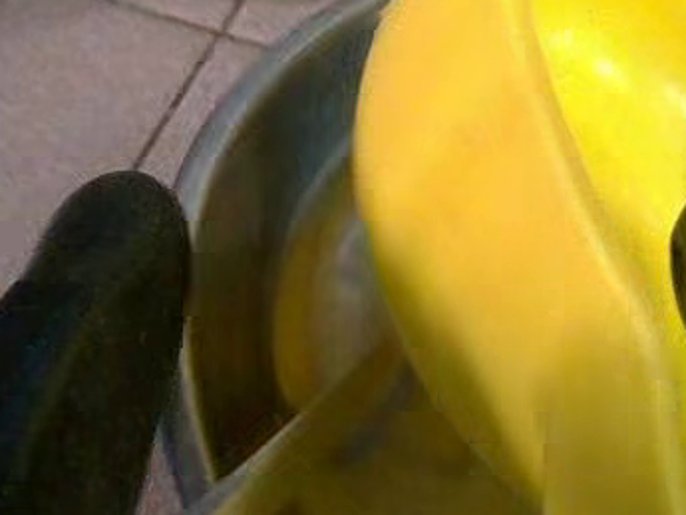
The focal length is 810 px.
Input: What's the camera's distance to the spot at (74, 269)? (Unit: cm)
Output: 7.6 cm
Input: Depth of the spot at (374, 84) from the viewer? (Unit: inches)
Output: 3.8 in
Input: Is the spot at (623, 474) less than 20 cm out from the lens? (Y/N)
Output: Y
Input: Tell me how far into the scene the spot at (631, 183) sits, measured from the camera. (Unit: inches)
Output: 6.1 in
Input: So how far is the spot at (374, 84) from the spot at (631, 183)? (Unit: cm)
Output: 7.8 cm
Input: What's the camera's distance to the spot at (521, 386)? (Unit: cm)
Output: 7.8 cm
